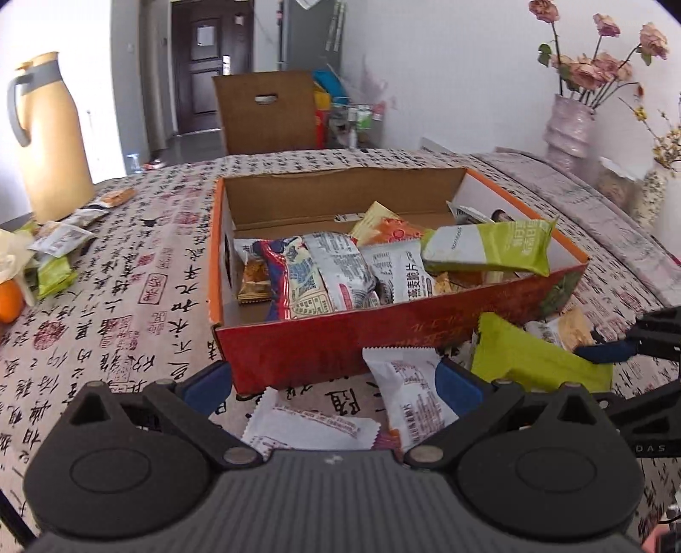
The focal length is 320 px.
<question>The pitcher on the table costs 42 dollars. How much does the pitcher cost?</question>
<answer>42 dollars.</answer>
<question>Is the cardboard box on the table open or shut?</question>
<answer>Open.</answer>
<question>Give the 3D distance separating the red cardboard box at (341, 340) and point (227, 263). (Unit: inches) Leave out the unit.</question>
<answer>4.9</answer>
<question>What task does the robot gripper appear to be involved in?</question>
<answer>It seems to be moving packaged snacks into or out of a cardboard box.</answer>
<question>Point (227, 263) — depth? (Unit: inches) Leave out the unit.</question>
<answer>9.9</answer>
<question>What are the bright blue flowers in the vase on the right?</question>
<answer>They are dusty pink, not blue.</answer>
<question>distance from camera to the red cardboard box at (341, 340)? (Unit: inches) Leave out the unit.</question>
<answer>7.2</answer>
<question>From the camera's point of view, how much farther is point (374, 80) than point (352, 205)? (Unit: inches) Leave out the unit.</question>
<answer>60.0</answer>
